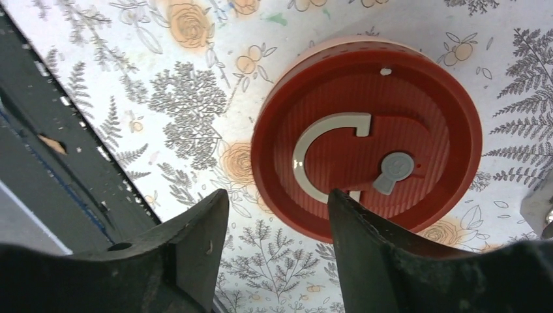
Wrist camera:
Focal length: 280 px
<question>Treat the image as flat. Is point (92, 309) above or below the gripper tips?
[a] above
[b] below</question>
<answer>b</answer>
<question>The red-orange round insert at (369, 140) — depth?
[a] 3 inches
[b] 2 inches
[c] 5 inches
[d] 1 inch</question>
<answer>c</answer>
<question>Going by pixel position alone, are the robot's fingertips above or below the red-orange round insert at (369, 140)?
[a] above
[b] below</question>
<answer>b</answer>
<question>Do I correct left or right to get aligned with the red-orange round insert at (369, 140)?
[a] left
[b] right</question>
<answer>b</answer>
